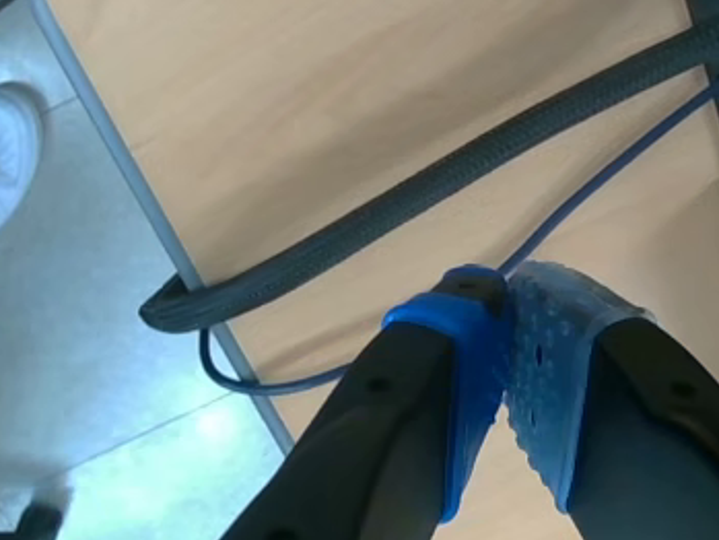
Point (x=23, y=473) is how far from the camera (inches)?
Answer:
47.8 inches from the camera.
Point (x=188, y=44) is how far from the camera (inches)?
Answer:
13.0 inches from the camera.
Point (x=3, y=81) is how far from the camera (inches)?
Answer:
41.5 inches from the camera.
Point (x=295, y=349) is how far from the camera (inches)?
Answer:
14.8 inches from the camera.
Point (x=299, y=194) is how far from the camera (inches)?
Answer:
13.8 inches from the camera.
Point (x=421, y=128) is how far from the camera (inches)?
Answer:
13.6 inches from the camera.
